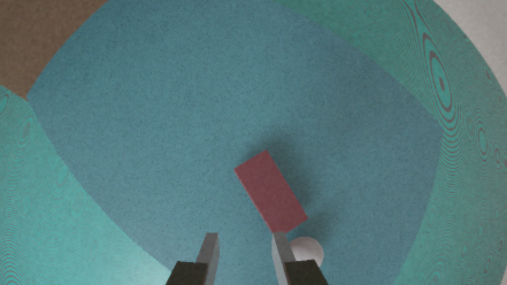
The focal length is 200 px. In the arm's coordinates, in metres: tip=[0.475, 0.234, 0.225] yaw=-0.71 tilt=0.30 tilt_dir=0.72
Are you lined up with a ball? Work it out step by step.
Ball: at (307, 249)
Where the gripper would land: (241, 223)
Offset right in the picture ≈ 0.085 m
Offset up in the picture ≈ -0.033 m
Picture right, in the arm's axes = (cos(yaw), sin(yaw)) = (cos(-0.71), sin(-0.71)) = (0.758, -0.652)
Picture up, in the arm's axes = (-sin(yaw), cos(yaw)) = (0.652, 0.758)
Move = offset right × picture right + offset up × picture up = 0.085 × (0.758, -0.652) + (-0.033) × (0.652, 0.758) = (0.043, -0.080) m
Target = tip + move = (0.475, 0.234) + (0.043, -0.080) = (0.518, 0.154) m
Length of the move = √(0.043² + (-0.080)²) = 0.091 m
Lined up (within 0.02 m)? 0.091 ≥ 0.02, so no
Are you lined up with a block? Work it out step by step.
Block: at (270, 193)
Where the gripper would land: (241, 223)
Offset right in the picture ≈ 0.038 m
Offset up in the picture ≈ 0.046 m
Picture right, in the arm's axes = (cos(yaw), sin(yaw)) = (cos(-0.71), sin(-0.71)) = (0.758, -0.652)
Picture up, in the arm's axes = (-sin(yaw), cos(yaw)) = (0.652, 0.758)
Move = offset right × picture right + offset up × picture up = 0.038 × (0.758, -0.652) + 0.046 × (0.652, 0.758) = (0.059, 0.010) m
Target = tip + move = (0.475, 0.234) + (0.059, 0.010) = (0.534, 0.244) m
Length of the move = √(0.059² + 0.010²) = 0.060 m
Lined up (within 0.02 m)? 0.060 ≥ 0.02, so no
